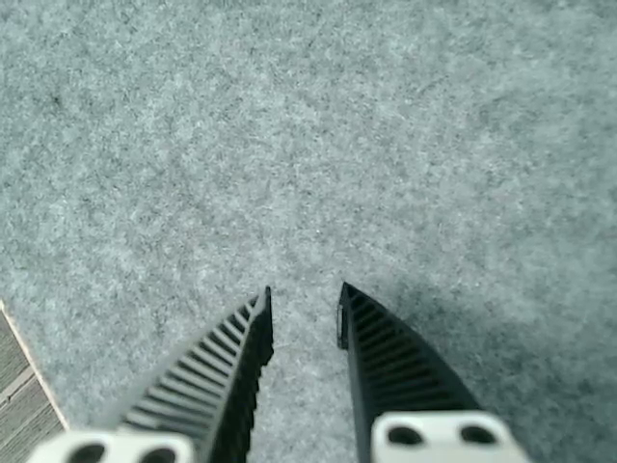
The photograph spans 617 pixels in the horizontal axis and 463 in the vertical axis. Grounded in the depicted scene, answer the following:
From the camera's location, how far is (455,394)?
84 millimetres

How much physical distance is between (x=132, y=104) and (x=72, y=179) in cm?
4.2

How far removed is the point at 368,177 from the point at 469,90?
0.05 metres

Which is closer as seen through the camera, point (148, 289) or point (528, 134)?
point (528, 134)

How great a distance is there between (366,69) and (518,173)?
2.61 inches

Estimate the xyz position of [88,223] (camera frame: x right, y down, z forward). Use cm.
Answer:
(-9.2, -0.4, 18.4)

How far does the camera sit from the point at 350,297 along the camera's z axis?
0.401 ft

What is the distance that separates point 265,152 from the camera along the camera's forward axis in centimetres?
16.9

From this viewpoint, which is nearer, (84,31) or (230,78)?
(230,78)

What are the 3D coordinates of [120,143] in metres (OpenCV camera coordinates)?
(-0.080, -0.039, 0.187)

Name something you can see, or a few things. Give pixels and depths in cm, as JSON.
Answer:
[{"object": "gray mat", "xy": [308, 125], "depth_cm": 16.6}]

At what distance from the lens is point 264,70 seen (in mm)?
176

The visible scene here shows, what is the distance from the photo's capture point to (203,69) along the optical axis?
0.602ft

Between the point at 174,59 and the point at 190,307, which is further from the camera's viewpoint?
the point at 174,59

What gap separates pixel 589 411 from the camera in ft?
0.42

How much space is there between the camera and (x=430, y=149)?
15.2cm

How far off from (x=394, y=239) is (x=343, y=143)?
1.61 inches

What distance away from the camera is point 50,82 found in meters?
0.20
